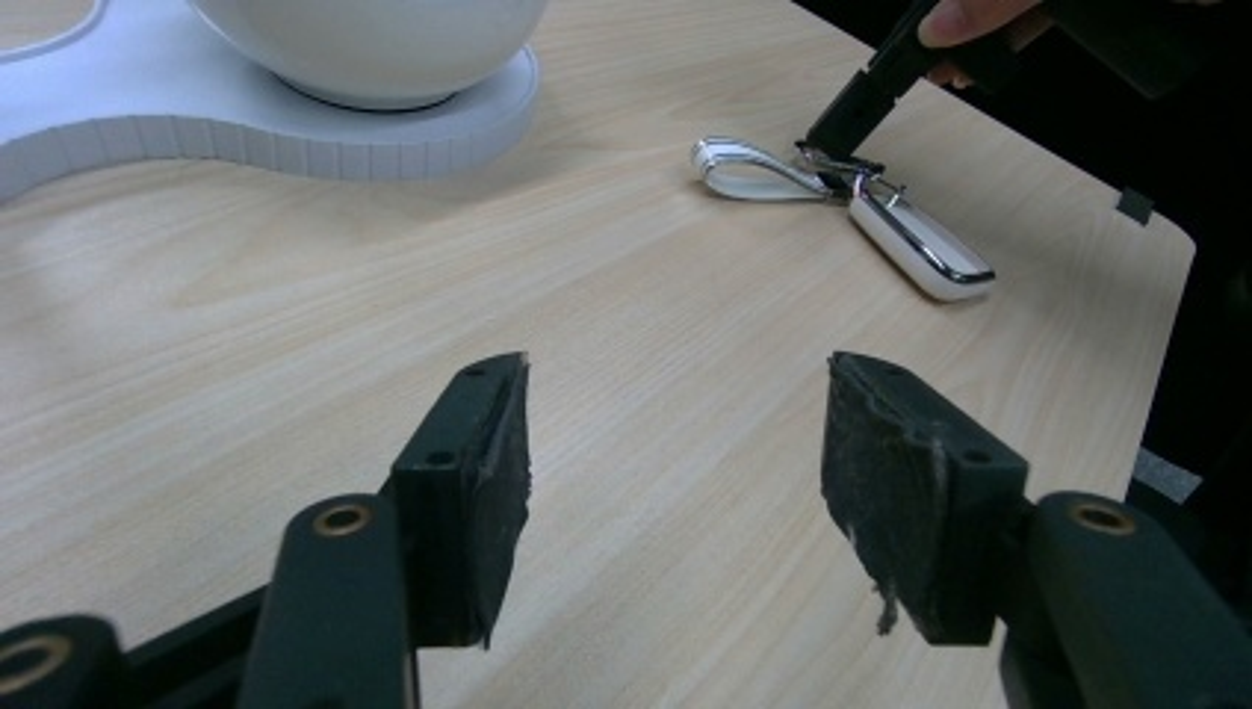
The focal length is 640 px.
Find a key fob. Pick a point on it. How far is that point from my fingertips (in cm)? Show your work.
Where the fingertips would meet: pixel (680, 397), depth: about 11.4 cm
Key fob: pixel (949, 273), depth: about 27.5 cm
Ahead = object depth - fingertip depth = 27.5 - 11.4 = 16.1 cm
Right of the fingertips: about 13.0 cm
Down from the fingertips: about -4.3 cm
Straight-line distance = sqrt(ahead^2 + right^2 + down^2) = sqrt(16.1^2 + 13.0^2 + (-4.3)^2) = 21.1 cm
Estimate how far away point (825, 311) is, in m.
0.257
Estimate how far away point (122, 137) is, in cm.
20.4
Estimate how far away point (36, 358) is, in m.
0.157
